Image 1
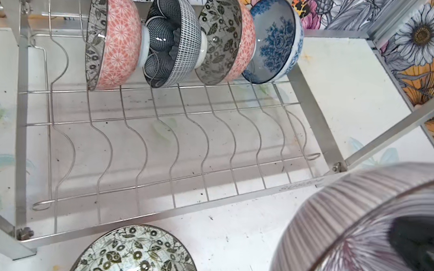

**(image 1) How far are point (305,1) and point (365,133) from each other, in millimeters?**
276 mm

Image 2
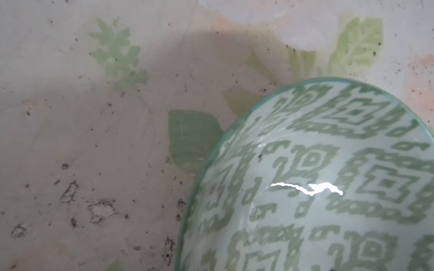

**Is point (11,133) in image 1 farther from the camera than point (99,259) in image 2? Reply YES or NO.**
YES

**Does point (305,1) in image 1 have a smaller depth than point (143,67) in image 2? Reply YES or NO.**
NO

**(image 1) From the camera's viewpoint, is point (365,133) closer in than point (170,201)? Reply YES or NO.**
NO

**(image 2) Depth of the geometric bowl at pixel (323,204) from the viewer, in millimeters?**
145 mm

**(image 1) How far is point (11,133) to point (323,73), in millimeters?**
518 mm

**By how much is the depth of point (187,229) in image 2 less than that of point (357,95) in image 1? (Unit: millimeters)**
459 mm

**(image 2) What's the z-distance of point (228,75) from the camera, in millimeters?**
147 mm

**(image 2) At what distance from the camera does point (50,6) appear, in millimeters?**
125 mm

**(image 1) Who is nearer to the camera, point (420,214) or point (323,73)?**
point (420,214)

